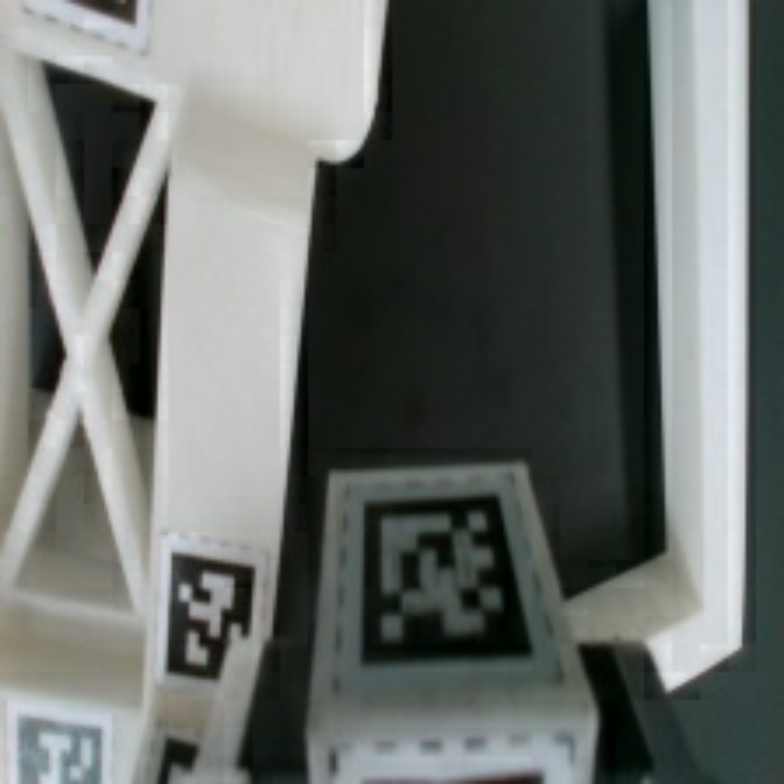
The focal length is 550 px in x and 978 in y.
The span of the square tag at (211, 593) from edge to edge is 26 mm.
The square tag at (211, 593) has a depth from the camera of 142 mm.
